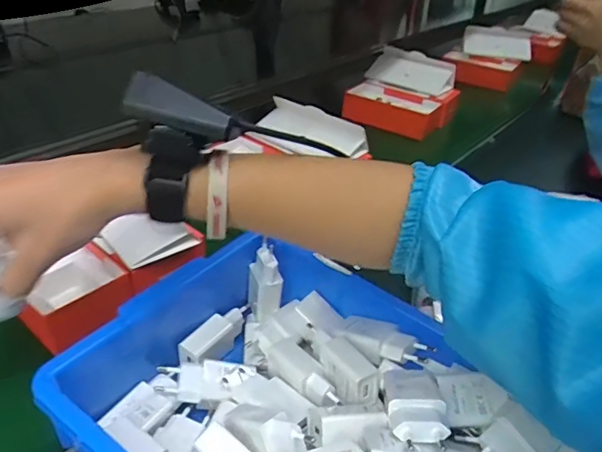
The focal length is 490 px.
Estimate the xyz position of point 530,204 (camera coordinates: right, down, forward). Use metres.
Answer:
(0.124, -0.011, 0.264)

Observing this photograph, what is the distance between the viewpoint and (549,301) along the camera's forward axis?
0.733 ft

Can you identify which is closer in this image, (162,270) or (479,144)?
(162,270)

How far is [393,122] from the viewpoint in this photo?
0.97 meters

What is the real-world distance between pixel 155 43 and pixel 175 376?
5.359ft

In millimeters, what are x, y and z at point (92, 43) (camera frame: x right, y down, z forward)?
(-756, -659, 1769)

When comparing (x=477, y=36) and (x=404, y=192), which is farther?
(x=477, y=36)

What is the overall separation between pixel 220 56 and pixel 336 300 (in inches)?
58.51

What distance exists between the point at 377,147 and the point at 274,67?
807mm

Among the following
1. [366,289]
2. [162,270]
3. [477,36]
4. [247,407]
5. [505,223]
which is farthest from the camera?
[477,36]

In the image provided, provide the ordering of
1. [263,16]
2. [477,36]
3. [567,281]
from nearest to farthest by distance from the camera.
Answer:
[567,281] < [477,36] < [263,16]

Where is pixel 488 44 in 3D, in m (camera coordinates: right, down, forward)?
(0.465, -0.448, 1.207)

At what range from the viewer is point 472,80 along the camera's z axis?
4.273ft

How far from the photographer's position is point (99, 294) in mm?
471

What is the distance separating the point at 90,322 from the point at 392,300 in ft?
0.92

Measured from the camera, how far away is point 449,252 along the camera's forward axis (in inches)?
11.18

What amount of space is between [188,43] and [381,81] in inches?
39.62

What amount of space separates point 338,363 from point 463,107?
1.17 meters

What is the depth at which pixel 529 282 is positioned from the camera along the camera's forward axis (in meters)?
0.23

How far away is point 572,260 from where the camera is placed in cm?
22.8

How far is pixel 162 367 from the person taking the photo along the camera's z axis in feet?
1.34

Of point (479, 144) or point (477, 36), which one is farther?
point (477, 36)

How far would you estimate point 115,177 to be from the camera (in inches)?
12.16
